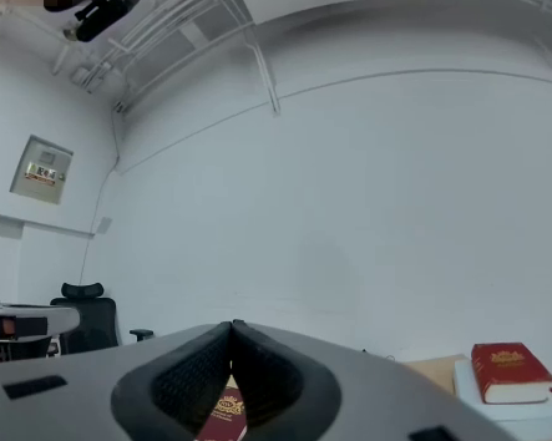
Taking depth into account, the spot at pixel (87, 274) and the spot at pixel (345, 221) are 1.991m apart.
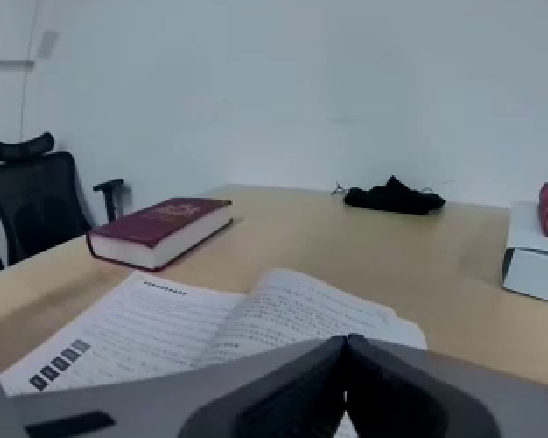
Taking depth into account, the spot at pixel (221, 86) and the spot at pixel (477, 282) are 0.906m apart.
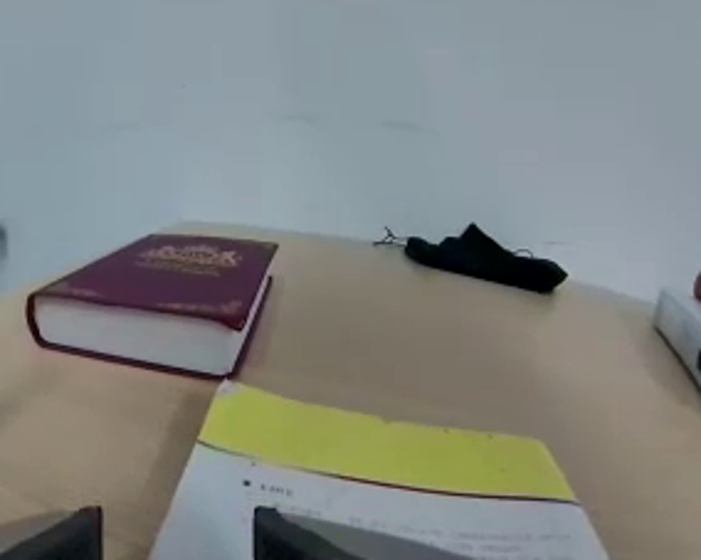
Taking depth into account, the spot at pixel (489, 99) and the spot at pixel (452, 225) are 0.228m apart.
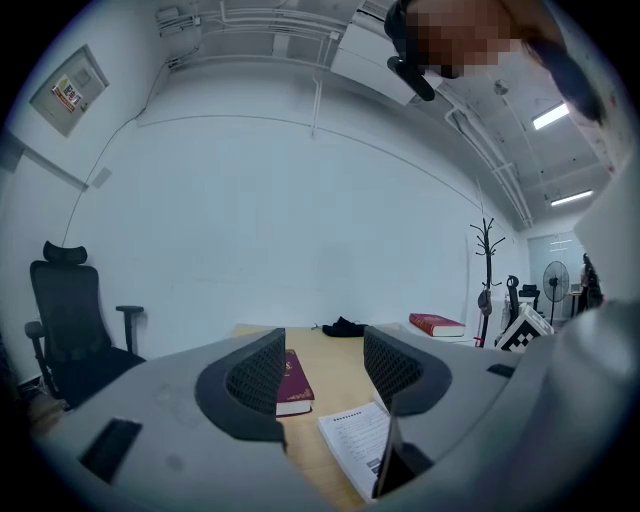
Taking depth into account, the spot at pixel (396, 308) and the spot at pixel (231, 328) are 1.012m apart.
